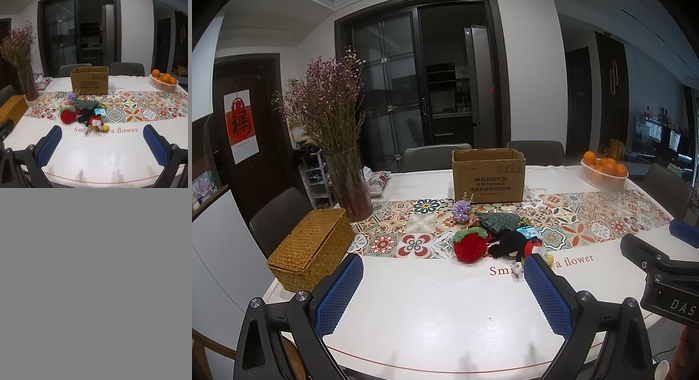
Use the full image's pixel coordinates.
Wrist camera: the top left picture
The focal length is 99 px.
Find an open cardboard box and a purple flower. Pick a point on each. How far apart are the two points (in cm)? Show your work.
Open cardboard box: pixel (90, 80), depth ≈ 58.7 cm
Purple flower: pixel (71, 97), depth ≈ 53.7 cm
Offset in the image plane ≈ 14.3 cm
Depth offset = 58.7 - 53.7 = 5.0 cm
Total distance = √(offset in the image plane² + depth offset²) = √(14.3² + 5.0²) = 15.1 cm
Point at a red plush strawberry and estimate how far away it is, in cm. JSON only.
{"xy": [67, 116], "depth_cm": 41.9}
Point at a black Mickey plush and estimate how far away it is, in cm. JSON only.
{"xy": [92, 117], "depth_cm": 38.3}
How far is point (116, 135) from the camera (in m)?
0.38
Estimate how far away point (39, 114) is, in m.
0.48
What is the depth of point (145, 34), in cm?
131.9
